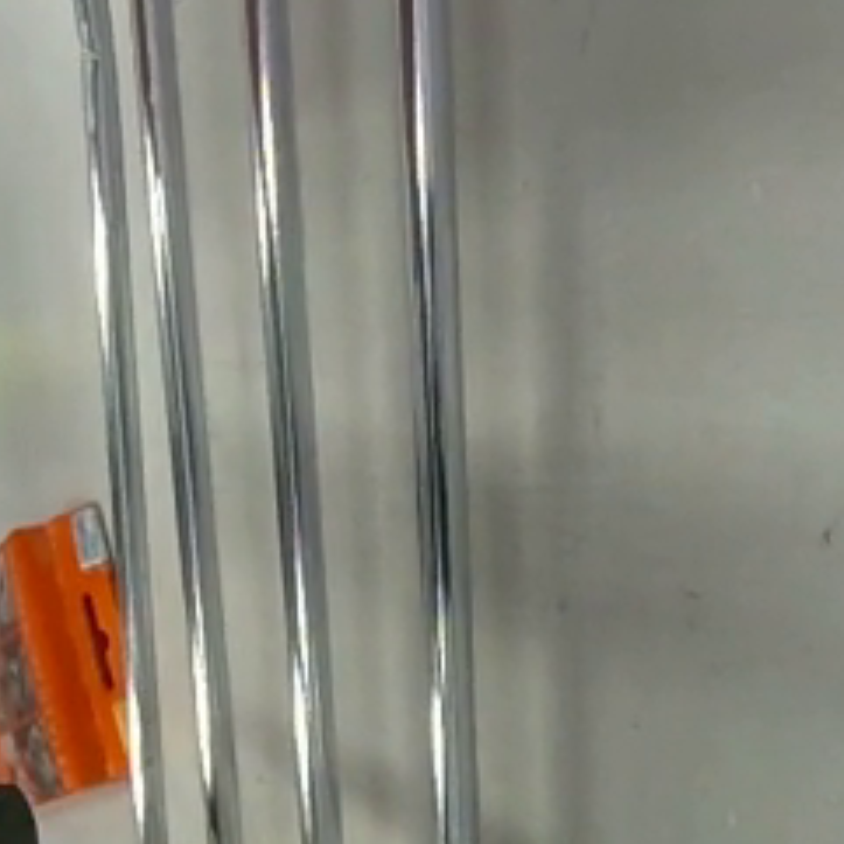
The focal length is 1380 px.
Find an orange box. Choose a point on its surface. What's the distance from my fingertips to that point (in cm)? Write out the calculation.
Where the fingertips would meet: pixel (420, 796), depth ≈ 14.9 cm
Orange box: pixel (29, 660), depth ≈ 50.3 cm
Forward = object depth - fingertip depth = 50.3 - 14.9 = 35.4 cm
Right of the fingertips ≈ -15.0 cm
Down from the fingertips ≈ -0.5 cm
Distance = √(forward² + right² + down²) = √(35.4² + (-15.0)² + (-0.5)²) = 38.5 cm
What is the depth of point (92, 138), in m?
0.40
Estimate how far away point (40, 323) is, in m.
0.50
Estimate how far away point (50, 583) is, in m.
0.50
